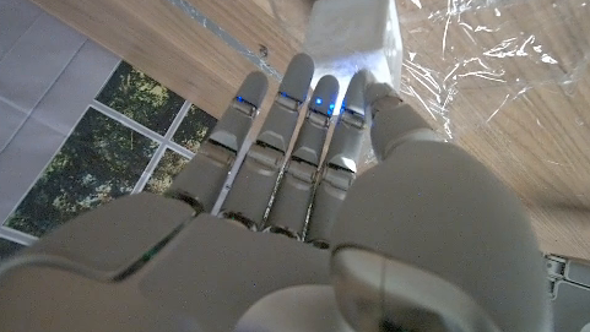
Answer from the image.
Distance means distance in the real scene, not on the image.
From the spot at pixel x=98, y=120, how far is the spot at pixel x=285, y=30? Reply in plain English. Approximately 37.8 cm.
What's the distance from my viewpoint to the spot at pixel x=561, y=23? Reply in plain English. Estimated at 13.9 cm.
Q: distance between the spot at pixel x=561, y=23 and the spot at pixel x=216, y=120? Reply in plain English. 50.3 cm
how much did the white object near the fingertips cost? can't tell from the photo
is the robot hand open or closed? it looks mostly open, with the fingers stretched out.
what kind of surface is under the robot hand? a light wood-look surface
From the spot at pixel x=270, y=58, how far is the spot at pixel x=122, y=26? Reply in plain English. Roughly 22.3 cm in a straight line.
